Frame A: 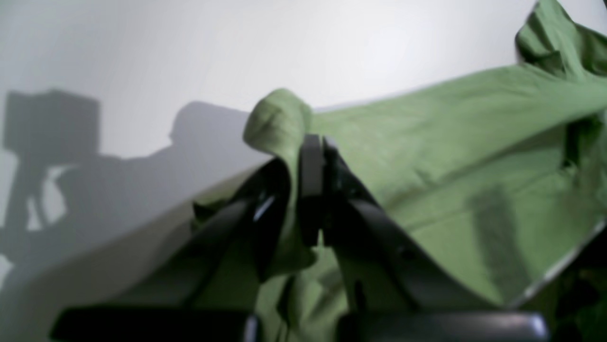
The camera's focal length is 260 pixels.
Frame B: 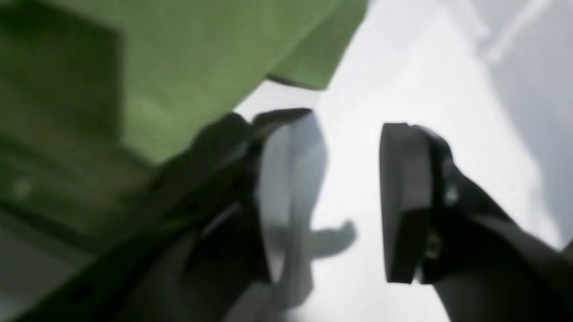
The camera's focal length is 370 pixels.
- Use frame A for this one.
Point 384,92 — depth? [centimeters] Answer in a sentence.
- Point 384,92 appears at a camera distance of 23.7 cm.
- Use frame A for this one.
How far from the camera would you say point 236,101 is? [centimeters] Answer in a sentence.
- The depth of point 236,101 is 18.7 cm.
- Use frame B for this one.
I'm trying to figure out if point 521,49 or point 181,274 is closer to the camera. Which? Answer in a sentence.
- Of point 521,49 and point 181,274, the one in front from the camera's view is point 181,274.
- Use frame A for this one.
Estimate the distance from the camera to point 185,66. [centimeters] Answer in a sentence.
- Point 185,66 is at a depth of 17.4 cm.
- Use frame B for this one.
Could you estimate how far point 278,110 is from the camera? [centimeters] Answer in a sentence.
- Judging by eye, point 278,110 is 15.1 cm from the camera.
